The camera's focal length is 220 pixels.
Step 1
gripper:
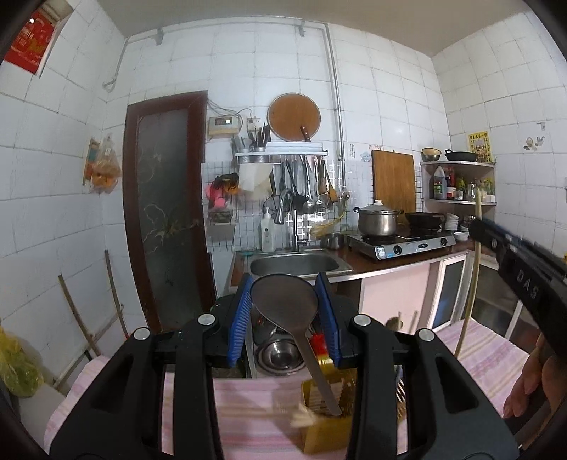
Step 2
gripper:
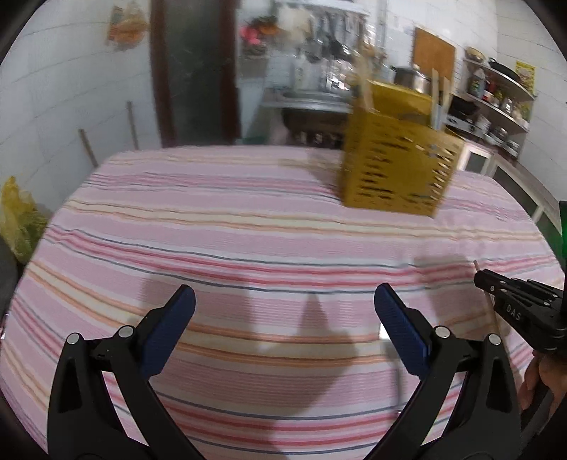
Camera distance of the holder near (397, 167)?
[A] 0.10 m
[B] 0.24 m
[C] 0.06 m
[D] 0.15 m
[B] 0.24 m
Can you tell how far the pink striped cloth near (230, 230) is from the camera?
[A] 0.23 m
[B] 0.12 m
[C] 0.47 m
[A] 0.23 m
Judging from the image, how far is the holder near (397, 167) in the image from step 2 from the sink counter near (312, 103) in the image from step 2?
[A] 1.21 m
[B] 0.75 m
[B] 0.75 m
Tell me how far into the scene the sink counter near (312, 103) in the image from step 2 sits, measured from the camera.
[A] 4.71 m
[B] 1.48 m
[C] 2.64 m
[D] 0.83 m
[D] 0.83 m
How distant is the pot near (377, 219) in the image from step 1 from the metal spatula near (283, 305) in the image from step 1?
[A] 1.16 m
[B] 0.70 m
[A] 1.16 m
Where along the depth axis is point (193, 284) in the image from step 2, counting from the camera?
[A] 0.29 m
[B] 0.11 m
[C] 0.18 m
[C] 0.18 m
